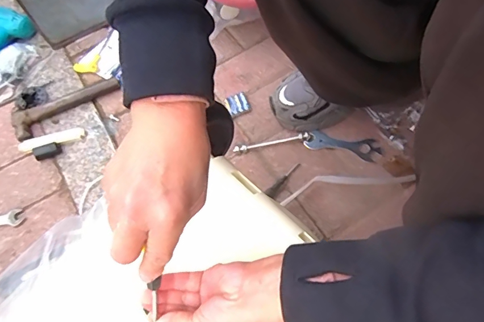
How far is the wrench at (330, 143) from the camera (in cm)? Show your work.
Edges: (304, 136), (382, 153)
Real span across the line of sight ~ 13.2 cm
Apparent span = sqrt((382 - 304)**2 + (153 - 136)**2) = 80 px
Focal length ~ 420 px
Distance = focal length * real span / apparent span = 420 * 13.2 / 80 = 69.3 cm
